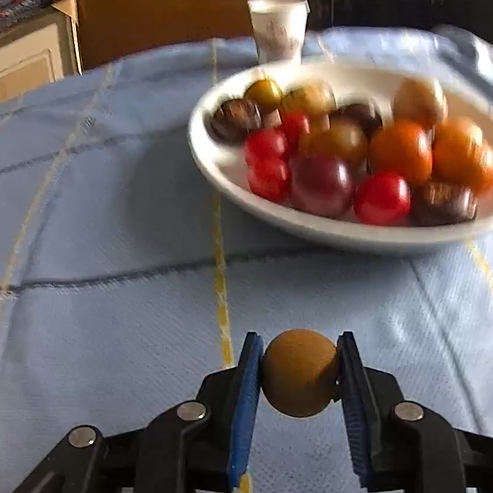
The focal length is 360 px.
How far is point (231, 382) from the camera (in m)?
0.094
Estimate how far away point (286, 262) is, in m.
0.204
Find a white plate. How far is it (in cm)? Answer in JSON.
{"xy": [354, 82], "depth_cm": 33.4}
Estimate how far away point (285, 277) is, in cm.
19.7
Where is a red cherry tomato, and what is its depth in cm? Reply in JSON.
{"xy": [383, 198], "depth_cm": 19.3}
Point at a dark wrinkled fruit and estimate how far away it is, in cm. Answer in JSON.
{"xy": [438, 204], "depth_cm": 19.2}
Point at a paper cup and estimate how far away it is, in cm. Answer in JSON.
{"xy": [279, 19], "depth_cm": 35.4}
